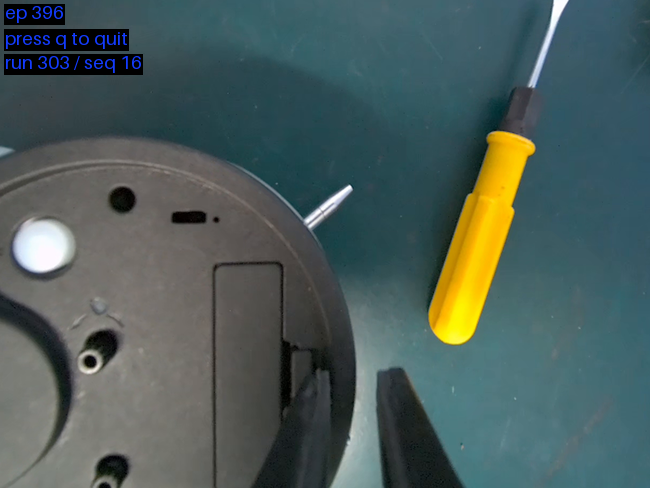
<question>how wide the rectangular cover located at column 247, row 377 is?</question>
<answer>approximately 0.7 inches</answer>
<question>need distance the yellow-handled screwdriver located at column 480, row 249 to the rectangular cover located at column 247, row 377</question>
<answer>approximately 3.8 inches</answer>
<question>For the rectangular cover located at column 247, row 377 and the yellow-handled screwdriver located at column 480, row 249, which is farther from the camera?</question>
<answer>the yellow-handled screwdriver</answer>
